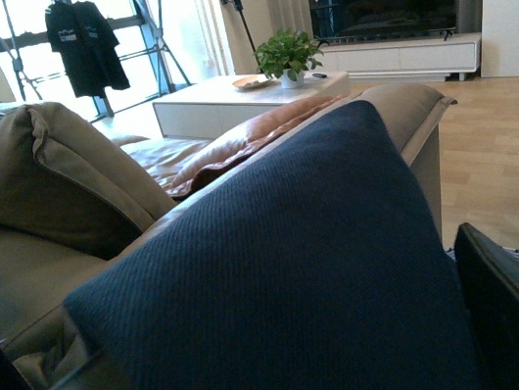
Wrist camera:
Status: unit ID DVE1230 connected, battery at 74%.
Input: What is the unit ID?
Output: DVE1230
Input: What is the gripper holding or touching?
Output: It isn't clear that the gripper is holding anything, though a dark blue ribbed fabric is right in front of the camera.
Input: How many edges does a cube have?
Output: A cube has 12 edges.
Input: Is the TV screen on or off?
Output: The TV screen looks dark, so it appears to be off.
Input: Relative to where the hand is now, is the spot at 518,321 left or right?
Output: Going by the photo, right.
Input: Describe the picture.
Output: A living room with a brownish sofa, dark blue ribbed fabric up close, a white table with a green potted plant, a TV on a white stand, and dark clothing hanging by a window.
